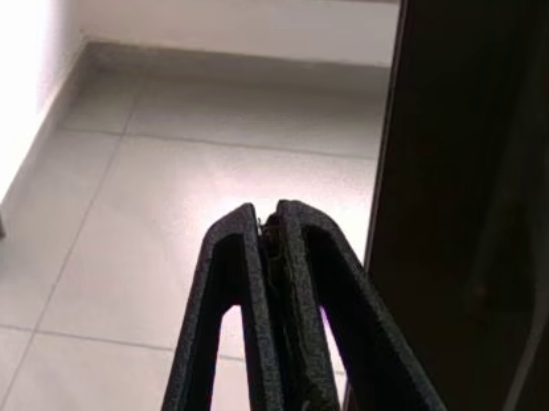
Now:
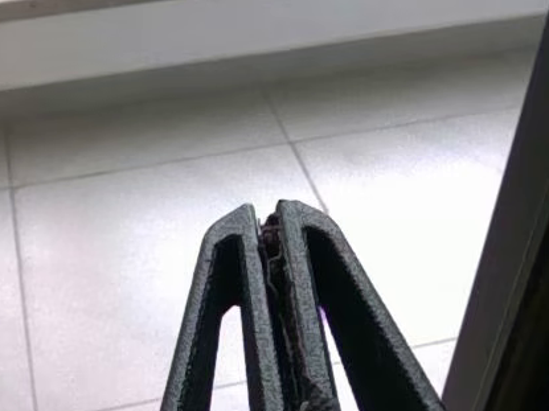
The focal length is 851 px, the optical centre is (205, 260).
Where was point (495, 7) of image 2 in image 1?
out of view
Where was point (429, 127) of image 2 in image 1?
out of view
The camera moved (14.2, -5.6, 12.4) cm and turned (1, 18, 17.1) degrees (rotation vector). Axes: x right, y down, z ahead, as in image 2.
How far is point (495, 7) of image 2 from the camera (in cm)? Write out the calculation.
Match in image 1: out of view, so can't triangulate
Depth by eye ≈ 204.0 cm
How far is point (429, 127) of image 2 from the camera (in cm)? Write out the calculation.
Match in image 1: out of view, so can't triangulate
Depth by eye ≈ 188.9 cm
